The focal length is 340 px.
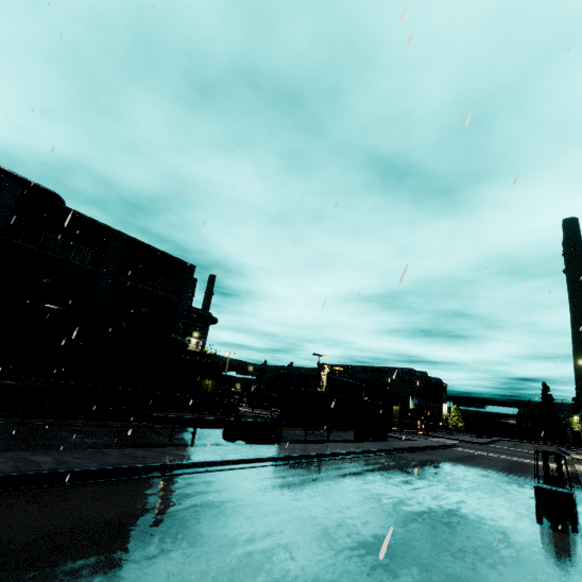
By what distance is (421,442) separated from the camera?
124 ft

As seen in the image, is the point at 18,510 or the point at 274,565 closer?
the point at 274,565

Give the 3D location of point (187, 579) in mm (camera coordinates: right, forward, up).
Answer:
(-1605, 5346, -4521)

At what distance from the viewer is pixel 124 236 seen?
3101 centimetres

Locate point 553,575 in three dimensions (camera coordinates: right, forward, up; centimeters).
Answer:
(564, 726, -614)

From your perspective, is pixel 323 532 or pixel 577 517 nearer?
pixel 323 532

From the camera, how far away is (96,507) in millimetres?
7798

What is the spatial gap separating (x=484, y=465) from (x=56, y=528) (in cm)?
2859

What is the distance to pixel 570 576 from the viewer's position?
7.32 metres

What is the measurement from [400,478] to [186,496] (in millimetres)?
11023

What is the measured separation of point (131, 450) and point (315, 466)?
8.28m

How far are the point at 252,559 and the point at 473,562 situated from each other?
4.91m

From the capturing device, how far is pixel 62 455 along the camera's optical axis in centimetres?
1103

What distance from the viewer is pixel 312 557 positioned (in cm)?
667

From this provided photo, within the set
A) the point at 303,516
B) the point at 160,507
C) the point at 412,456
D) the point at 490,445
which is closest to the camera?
the point at 160,507

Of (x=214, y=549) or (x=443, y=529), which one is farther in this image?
(x=443, y=529)

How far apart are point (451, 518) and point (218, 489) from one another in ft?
23.8

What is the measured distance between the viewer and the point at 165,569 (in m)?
5.54

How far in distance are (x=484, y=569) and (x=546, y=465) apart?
26.7 feet

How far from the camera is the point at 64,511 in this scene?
7.34 m

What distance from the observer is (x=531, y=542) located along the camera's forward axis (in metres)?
9.24

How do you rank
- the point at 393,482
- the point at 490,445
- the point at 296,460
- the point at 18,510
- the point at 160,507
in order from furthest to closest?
the point at 490,445 → the point at 296,460 → the point at 393,482 → the point at 160,507 → the point at 18,510

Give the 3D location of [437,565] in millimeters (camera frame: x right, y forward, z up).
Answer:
(3007, 6994, -5691)
